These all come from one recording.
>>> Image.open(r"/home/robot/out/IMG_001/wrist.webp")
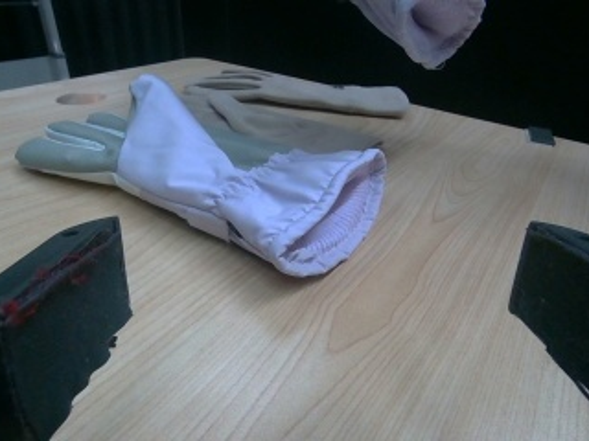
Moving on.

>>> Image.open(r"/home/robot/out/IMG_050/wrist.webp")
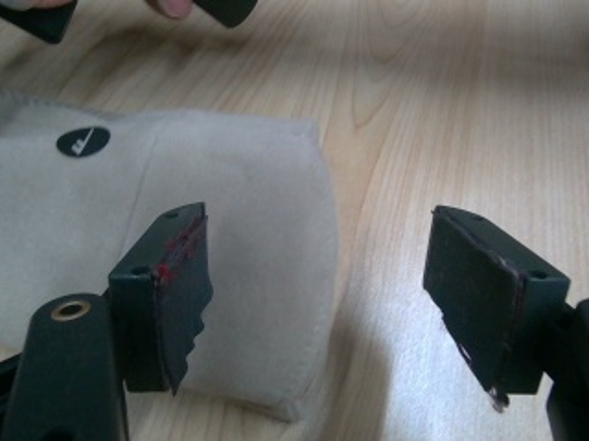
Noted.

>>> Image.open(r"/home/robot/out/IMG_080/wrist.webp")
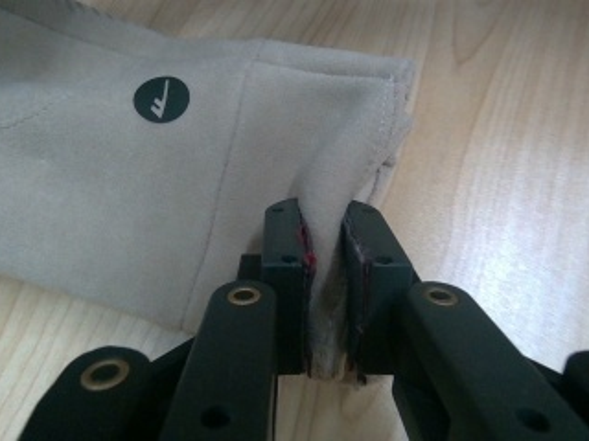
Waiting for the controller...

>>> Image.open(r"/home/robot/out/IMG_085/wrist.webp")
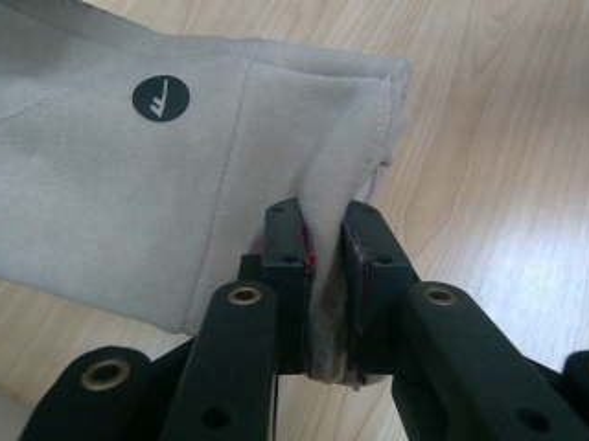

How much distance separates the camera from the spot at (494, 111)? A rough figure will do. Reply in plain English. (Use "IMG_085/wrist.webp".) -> The z-distance from the camera to the spot at (494, 111) is 9 inches.
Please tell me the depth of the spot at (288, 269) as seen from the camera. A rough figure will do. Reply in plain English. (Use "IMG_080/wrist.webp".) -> The spot at (288, 269) is at a depth of 3 inches.
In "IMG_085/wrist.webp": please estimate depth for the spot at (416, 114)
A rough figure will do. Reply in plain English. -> The spot at (416, 114) has a depth from the camera of 10 inches.
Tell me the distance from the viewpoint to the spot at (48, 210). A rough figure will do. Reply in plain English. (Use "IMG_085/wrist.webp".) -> The picture puts the spot at (48, 210) at a depth of 5 inches.
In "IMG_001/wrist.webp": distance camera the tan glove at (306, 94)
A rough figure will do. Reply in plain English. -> The tan glove at (306, 94) appears at a camera distance of 17 inches.
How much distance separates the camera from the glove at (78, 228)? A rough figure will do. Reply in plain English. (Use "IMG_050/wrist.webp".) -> By my estimate, the glove at (78, 228) is 5 inches from the camera.
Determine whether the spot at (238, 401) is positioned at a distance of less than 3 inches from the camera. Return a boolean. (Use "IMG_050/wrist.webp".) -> False
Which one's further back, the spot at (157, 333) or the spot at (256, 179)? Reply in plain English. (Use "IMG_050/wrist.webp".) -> Between the spot at (256, 179) and the spot at (157, 333), the one that lies farther from the camera is the spot at (256, 179).
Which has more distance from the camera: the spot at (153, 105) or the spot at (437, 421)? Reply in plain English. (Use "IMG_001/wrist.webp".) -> Checking the spot at (437, 421) against the spot at (153, 105), the farther from the camera turns out to be the spot at (153, 105).
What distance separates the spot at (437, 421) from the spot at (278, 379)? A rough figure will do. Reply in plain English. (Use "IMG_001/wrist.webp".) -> The actual distance between the spot at (437, 421) and the spot at (278, 379) is close to 2 inches.
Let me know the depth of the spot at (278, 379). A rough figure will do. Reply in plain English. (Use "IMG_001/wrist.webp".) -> The spot at (278, 379) lies at roughly 6 inches from the camera.
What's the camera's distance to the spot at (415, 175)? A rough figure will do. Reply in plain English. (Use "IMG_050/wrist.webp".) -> The z-distance from the camera to the spot at (415, 175) is 6 inches.
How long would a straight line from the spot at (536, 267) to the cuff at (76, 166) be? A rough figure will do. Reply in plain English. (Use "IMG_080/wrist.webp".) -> The segment joining the spot at (536, 267) and the cuff at (76, 166) has a length of 6 inches.
